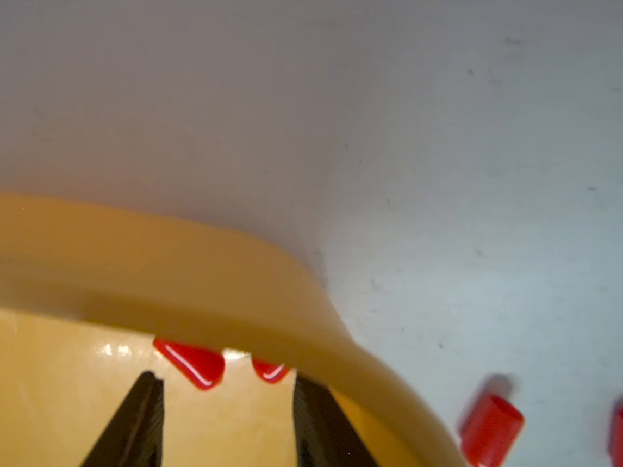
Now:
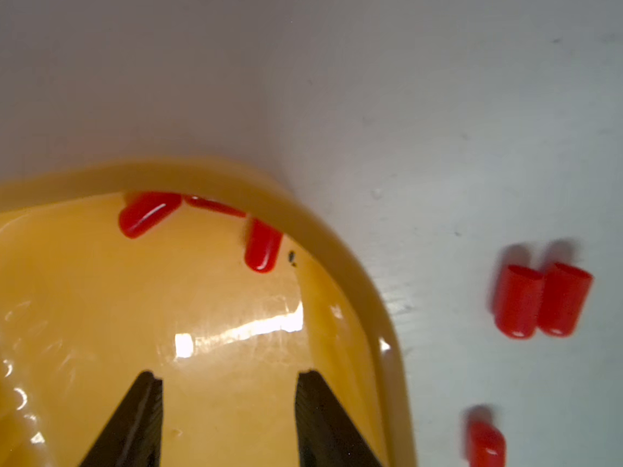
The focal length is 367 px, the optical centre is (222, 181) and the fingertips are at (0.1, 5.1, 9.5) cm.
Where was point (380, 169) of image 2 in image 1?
[388, 258]
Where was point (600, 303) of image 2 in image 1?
[549, 447]
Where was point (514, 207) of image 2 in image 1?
[499, 334]
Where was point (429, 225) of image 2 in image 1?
[419, 330]
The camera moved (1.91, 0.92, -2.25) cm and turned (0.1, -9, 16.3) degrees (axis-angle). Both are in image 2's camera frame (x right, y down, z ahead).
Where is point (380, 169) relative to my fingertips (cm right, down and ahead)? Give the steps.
In image 1: (388, 258)
Lens distortion: small
Without the rotation = (388, 258) rotated by (-0.1, 9, -16.3) degrees = (480, 203)
Disparity in x = 480 − 380 = 100 px
Pixels from centre = 480 − 222 = 258 px
Depth = (focal length × move right − pixels from centre × move ahead) / disparity = (367 × 1.91 − 258 × (-2.25)) / 100 = (700.97 − (-580.5)) / 100 = 1281.47 / 100 = 12.8 cm
Right of the camera = (x − centre x) × depth / focal length = (380 − 222) × 12.8 / 367 = 5.5 cm
Down from the camera = (y − centre y) × depth / focal length = (169 − 181) × 12.8 / 367 = -0.4 cm
From the fingertips = (right, down, depth) − fingertips = (5.5, -0.4, 12.8) − (0.1, 5.1, 9.5) = (5.4, -5.5, 3.3) cm
Would the fingertips close on that exact spot? no
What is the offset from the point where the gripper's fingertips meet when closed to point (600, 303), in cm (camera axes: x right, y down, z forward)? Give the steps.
In image 1: (549, 447)
Lens distortion: small
Without the rotation = (549, 447) rotated by (-0.1, 9, -16.3) degrees = (751, 369)
Disparity in x = 751 − 600 = 151 px
Pixels from centre = 751 − 222 = 529 px
Depth = (focal length × move right − pixels from centre × move ahead) / disparity = (367 × 1.91 − 529 × (-2.25)) / 151 = (700.97 − (-1190.25)) / 151 = 1891.22 / 151 = 12.5 cm
Right of the camera ≈ 12.9 cm
Down from the camera ≈ 3.9 cm
From the fingertips = (right, down, depth) − fingertips = (12.9, 3.9, 12.5) − (0.1, 5.1, 9.5) = (12.8, -1.2, 3.0) cm
Would the fingertips close on that exact spot? no
